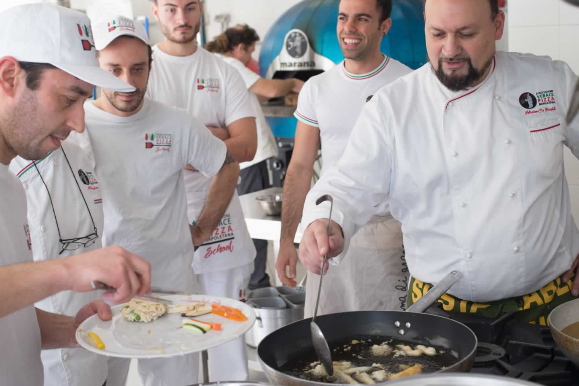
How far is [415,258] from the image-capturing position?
2.01m

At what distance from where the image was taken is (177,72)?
313cm

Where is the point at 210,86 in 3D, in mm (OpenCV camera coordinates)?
(-359, -486, 3152)

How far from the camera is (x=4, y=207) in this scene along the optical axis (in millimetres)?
1490

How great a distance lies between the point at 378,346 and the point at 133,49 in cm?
150

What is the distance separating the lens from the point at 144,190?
8.21ft

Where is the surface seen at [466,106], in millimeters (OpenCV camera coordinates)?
(508, -248, 1947)

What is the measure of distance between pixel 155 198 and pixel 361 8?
49.1 inches

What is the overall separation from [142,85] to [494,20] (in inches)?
49.0

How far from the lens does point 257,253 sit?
491 centimetres

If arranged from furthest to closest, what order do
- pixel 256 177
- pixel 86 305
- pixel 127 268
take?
pixel 256 177 → pixel 86 305 → pixel 127 268

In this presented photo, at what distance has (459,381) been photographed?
935mm

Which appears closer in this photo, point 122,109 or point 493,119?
point 493,119

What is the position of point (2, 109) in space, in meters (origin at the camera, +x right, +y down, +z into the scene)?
(-0.60, -0.18, 1.47)

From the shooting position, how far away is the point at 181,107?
3.08m

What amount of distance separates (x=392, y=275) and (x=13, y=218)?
170 cm

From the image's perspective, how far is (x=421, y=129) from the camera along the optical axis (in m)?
1.97

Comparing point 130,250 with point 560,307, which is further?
point 130,250

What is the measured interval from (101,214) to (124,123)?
44cm

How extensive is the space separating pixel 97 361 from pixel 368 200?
3.02 feet

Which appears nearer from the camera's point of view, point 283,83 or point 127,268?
point 127,268

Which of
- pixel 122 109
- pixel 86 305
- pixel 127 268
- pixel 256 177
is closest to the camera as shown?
pixel 127 268

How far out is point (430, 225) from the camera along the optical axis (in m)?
1.95
